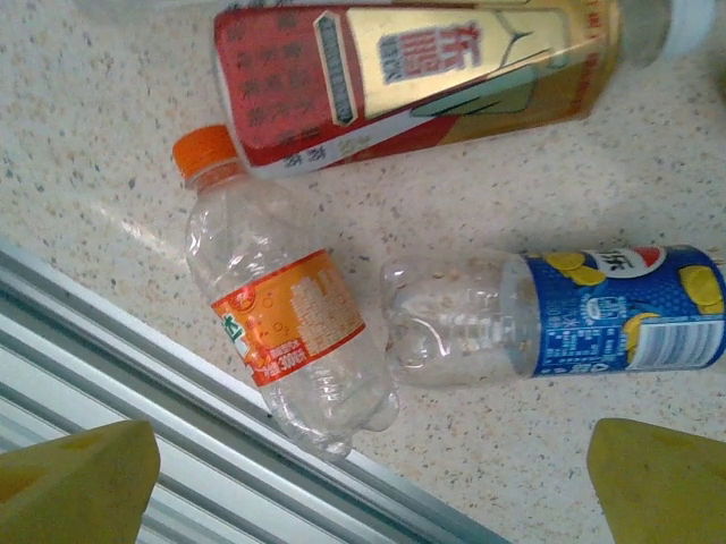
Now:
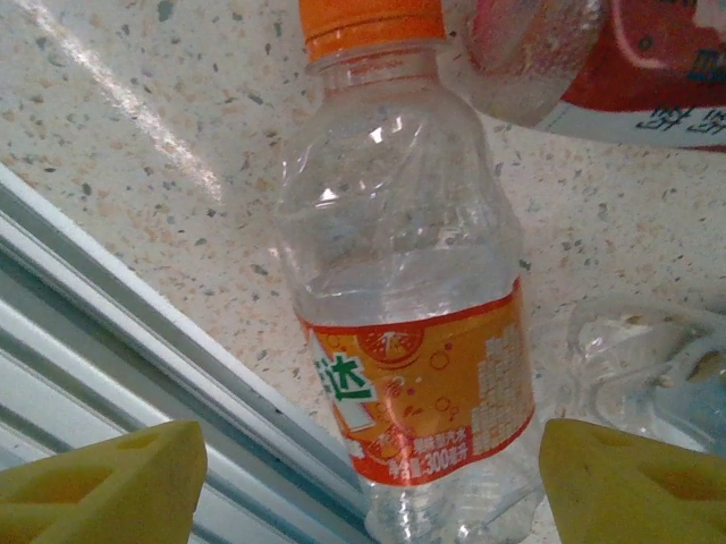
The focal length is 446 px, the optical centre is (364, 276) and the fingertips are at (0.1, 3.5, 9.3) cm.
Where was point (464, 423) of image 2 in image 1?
[295, 336]
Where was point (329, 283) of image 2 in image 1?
[211, 279]
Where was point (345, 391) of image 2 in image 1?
[233, 335]
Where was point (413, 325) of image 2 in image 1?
[248, 286]
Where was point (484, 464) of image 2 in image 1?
[320, 362]
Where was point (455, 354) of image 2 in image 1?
[275, 297]
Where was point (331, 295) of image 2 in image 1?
[212, 284]
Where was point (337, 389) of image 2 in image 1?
[231, 336]
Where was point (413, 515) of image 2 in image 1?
[288, 400]
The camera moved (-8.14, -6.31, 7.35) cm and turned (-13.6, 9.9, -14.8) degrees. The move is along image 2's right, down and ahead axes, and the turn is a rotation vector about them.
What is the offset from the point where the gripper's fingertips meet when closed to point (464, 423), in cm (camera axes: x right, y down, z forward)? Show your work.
In image 1: (295, 336)
Lens distortion: small
With the camera's turn undone = (295, 336) rotated by (13.6, -9.9, 14.8) degrees = (214, 200)
Disparity in x = 214 - 464 = -250 px
Pixels from centre = 214 - 364 = -150 px
Depth = (focal length * move right - pixels from centre * move ahead) / disparity = (446 * (-8.14) - (-150) * 7.35) / (-250) = (-3630.44 - (-1102.5)) / (-250) = -2527.94 / (-250) = 10.1 cm
Right of the camera = (x - centre x) * depth / focal length = (464 - 364) * 10.1 / 446 = 2.3 cm
Down from the camera = (y - centre y) * depth / focal length = (423 - 276) * 10.1 / 446 = 3.3 cm
From the fingertips = (right, down, depth) - fingertips = (2.3, 3.3, 10.1) - (0.1, 3.5, 9.3) = (2.2, -0.2, 0.8) cm
Between the fingers? maybe
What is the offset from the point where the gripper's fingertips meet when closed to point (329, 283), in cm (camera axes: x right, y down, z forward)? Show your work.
In image 1: (211, 279)
Lens distortion: small
With the camera's turn undone = (211, 279) rotated by (13.6, -9.9, 14.8) degrees = (130, 113)
Disparity in x = 130 - 329 = -199 px
Pixels from centre = 130 - 364 = -234 px
Depth = (focal length * move right - pixels from centre * move ahead) / disparity = (446 * (-8.14) - (-234) * 7.35) / (-199) = (-3630.44 - (-1719.9)) / (-199) = -1910.54 / (-199) = 9.6 cm
Right of the camera = (x - centre x) * depth / focal length = (329 - 364) * 9.6 / 446 = -0.8 cm
Down from the camera = (y - centre y) * depth / focal length = (283 - 276) * 9.6 / 446 = 0.2 cm
From the fingertips = (right, down, depth) - fingertips = (-0.8, 0.2, 9.6) - (0.1, 3.5, 9.3) = (-0.9, -3.3, 0.3) cm
Between the fingers? no
